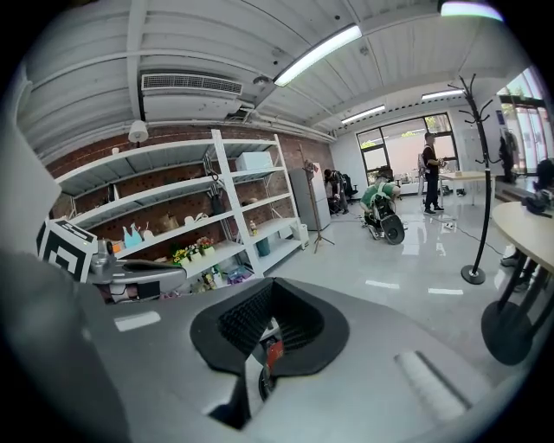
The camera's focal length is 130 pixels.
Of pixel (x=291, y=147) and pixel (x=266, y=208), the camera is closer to pixel (x=266, y=208).
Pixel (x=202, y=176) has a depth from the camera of 1.73 m.
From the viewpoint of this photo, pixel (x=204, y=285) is 1.35 m away.
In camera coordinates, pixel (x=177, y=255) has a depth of 1.20 m.
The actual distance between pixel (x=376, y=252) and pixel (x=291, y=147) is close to 3.01 m.
